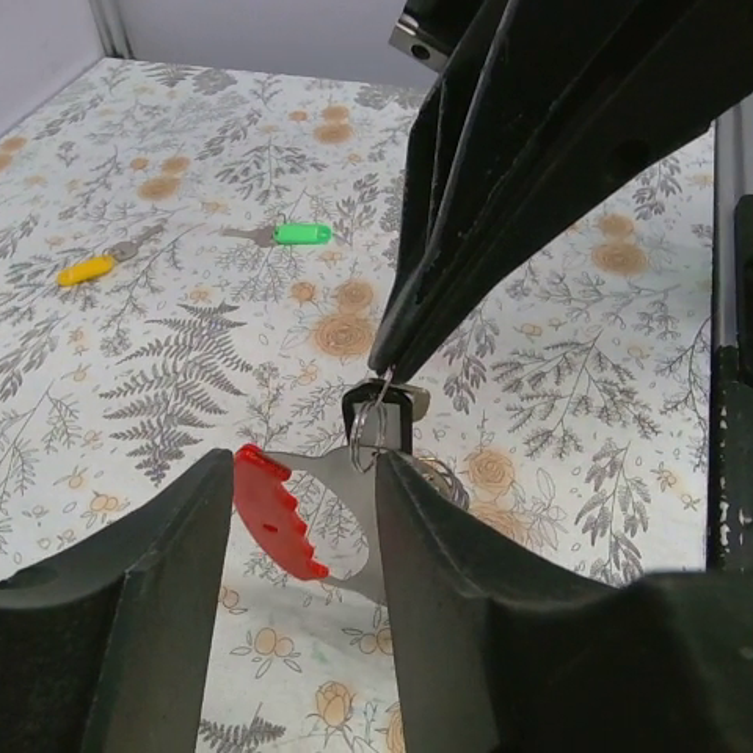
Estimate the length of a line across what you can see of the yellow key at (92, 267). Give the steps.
Physical size ≈ 4.9 cm
Endpoints: (57, 283), (113, 259)
Size in pixels = √((113 − 57)² + (283 − 259)²) = 61 px
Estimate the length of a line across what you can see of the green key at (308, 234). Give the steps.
Physical size ≈ 4.9 cm
Endpoints: (273, 234), (333, 234)
Size in pixels = 333 − 273 = 60 px
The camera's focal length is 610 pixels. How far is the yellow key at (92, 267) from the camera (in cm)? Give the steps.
Distance from the camera = focal length × physical size / size in pixels = 610 × 4.9 / 61 = 49.0 cm
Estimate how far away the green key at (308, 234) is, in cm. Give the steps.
Distance from the camera = focal length × physical size / size in pixels = 610 × 4.9 / 60 = 49.8 cm
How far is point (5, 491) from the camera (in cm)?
37.0
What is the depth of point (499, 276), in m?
0.144
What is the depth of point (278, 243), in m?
0.501
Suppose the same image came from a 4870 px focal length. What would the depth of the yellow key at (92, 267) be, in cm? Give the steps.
Distance from the camera = focal length × physical size / size in pixels = 4870 × 4.9 / 61 = 391.2 cm
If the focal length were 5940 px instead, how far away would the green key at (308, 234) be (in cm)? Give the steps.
Distance from the camera = focal length × physical size / size in pixels = 5940 × 4.9 / 60 = 485.1 cm
